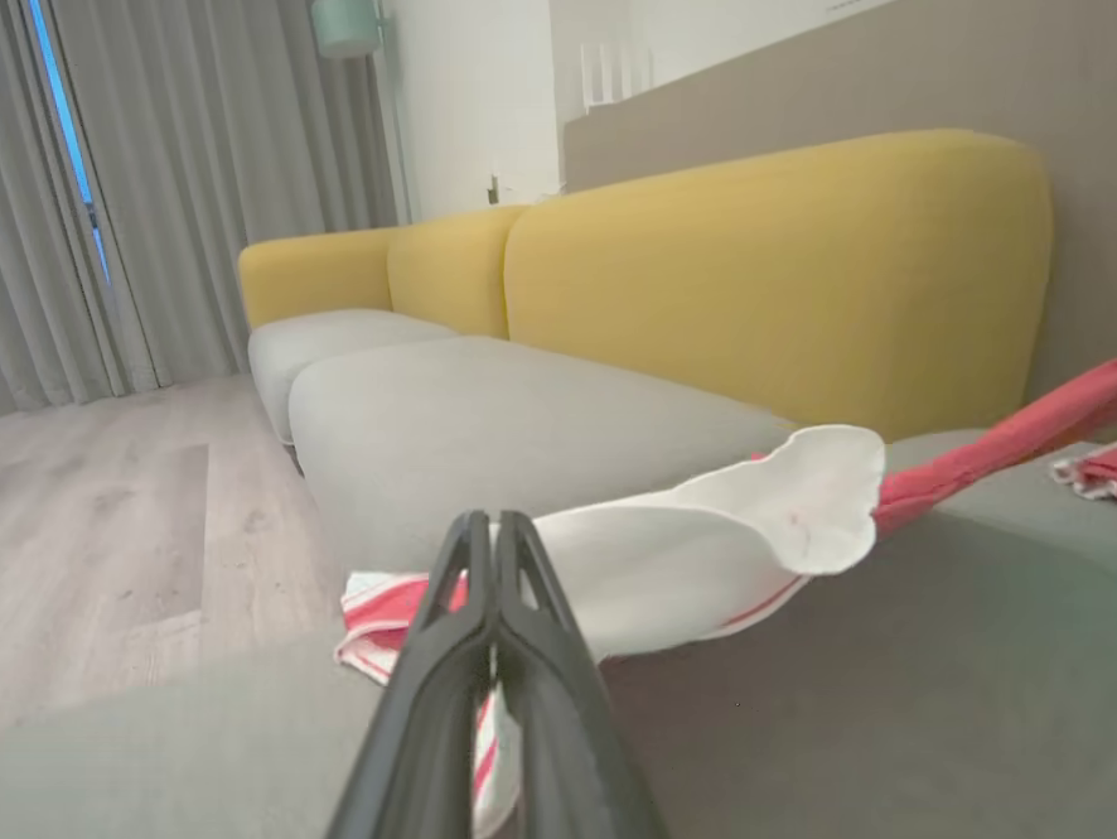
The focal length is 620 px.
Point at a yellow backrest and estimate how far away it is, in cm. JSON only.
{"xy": [811, 279], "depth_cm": 78.2}
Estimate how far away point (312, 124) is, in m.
3.146
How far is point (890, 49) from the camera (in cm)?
90.6
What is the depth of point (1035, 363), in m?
0.817
